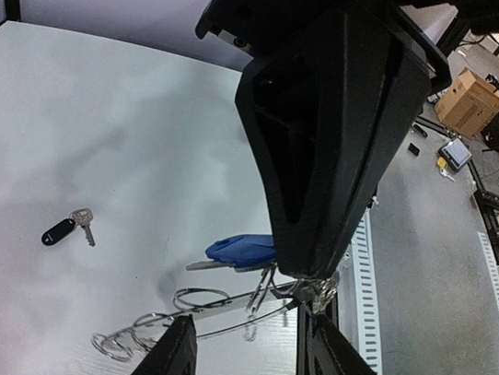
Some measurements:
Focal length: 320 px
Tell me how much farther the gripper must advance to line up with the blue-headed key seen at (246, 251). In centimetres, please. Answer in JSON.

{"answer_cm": 2.9}

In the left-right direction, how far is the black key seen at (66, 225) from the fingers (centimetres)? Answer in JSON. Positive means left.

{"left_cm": 21.6}

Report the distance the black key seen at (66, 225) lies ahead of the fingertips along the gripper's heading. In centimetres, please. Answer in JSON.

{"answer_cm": 21.4}

